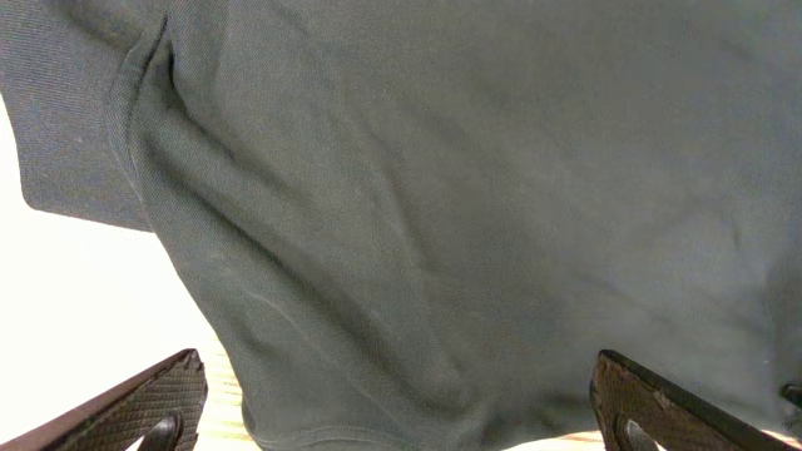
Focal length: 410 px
| the black T-shirt at 469,188 distance (gripper tips) | 16.2 cm. |
